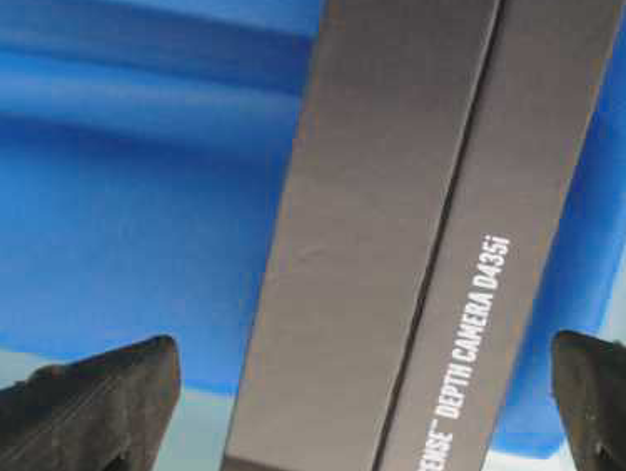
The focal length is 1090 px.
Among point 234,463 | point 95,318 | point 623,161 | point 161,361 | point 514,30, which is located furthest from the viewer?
point 95,318

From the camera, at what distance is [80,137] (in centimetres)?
30.3

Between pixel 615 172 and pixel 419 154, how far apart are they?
10.8cm

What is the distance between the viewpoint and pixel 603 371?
134 mm

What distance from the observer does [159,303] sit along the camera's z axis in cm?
31.1

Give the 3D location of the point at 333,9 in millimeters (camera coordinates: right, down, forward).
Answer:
(4, -40, 195)

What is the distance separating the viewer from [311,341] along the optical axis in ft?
0.690

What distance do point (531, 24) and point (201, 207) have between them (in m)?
0.136

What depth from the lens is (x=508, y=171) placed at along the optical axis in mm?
198

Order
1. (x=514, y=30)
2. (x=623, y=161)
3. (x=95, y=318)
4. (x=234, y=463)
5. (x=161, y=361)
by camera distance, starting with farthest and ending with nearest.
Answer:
(x=95, y=318) → (x=623, y=161) → (x=234, y=463) → (x=514, y=30) → (x=161, y=361)

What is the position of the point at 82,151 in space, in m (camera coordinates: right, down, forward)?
(-0.063, -0.023, 0.304)

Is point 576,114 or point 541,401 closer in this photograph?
point 576,114

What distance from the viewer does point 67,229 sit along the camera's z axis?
1.014 feet

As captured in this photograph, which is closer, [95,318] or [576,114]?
[576,114]

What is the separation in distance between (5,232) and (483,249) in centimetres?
16.1

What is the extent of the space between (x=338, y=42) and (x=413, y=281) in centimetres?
4.6

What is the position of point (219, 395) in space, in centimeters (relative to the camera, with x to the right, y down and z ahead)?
(-3.0, 5.0, 34.1)

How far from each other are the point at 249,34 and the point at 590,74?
121 millimetres

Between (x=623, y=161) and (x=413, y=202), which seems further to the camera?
(x=623, y=161)

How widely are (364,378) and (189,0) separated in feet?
0.417

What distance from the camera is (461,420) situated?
211 millimetres

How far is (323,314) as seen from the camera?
20.9 cm

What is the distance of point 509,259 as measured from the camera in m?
0.202
